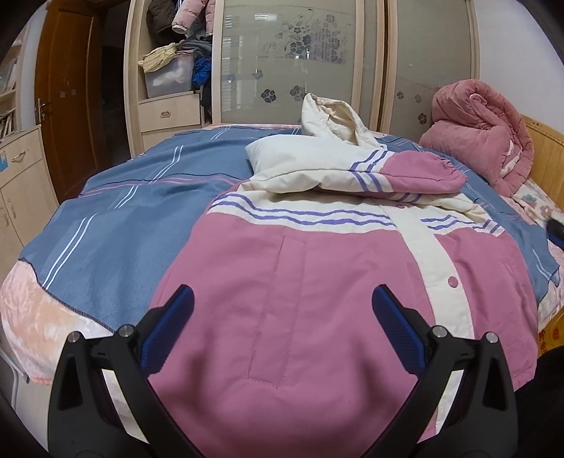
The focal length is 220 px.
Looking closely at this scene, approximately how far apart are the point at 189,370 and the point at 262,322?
6.5 cm

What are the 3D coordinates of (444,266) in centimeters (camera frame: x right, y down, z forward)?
(19.3, 5.0, 20.0)

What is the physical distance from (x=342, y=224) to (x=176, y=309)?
206 mm

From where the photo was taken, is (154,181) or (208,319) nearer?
(208,319)

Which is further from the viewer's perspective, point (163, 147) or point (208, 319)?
point (163, 147)

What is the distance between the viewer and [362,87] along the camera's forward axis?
1.027 meters

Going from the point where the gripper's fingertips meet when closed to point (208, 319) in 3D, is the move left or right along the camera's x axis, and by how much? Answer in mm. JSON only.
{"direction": "left", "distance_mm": 53}

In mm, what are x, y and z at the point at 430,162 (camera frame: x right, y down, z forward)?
(316, -130, 368)

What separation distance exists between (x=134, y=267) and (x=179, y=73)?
1.305 meters

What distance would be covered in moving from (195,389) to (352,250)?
18.5 cm

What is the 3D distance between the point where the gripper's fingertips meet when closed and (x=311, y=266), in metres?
0.062

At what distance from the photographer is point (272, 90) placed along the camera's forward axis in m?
1.019

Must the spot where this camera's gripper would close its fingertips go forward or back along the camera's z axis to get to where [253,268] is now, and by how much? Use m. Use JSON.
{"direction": "forward", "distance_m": 0.047}

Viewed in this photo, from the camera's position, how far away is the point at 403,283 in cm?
18.2

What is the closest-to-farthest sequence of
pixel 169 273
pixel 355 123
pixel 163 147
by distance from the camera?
1. pixel 169 273
2. pixel 355 123
3. pixel 163 147

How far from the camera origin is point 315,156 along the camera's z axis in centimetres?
31.2

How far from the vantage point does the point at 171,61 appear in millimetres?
894

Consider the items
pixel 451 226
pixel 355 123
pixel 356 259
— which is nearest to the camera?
pixel 356 259

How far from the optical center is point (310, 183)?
29.0 cm

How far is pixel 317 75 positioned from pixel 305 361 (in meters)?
1.255

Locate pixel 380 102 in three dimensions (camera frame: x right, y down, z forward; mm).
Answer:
(605, -745, 1077)

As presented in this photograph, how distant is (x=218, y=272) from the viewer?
16.7 cm

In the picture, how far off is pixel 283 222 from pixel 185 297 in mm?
154

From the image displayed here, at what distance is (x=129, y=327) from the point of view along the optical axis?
6.4cm

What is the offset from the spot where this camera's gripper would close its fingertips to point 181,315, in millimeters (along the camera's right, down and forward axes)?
(-50, 11, -37)

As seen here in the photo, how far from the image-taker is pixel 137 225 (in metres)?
0.230

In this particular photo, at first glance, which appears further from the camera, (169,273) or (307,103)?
(307,103)
